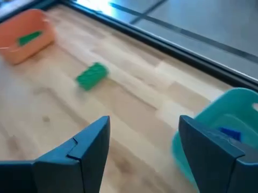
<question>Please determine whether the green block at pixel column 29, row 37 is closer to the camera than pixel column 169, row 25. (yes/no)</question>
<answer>Yes</answer>
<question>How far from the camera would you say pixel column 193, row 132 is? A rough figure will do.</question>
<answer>It's about 9 cm away.</answer>
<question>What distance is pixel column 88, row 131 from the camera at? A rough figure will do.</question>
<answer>Looks like 8 cm.</answer>
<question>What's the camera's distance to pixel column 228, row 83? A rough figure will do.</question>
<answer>33 cm, roughly.</answer>
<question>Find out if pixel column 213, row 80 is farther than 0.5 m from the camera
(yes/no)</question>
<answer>No</answer>
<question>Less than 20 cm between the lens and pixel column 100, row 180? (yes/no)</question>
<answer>Yes</answer>
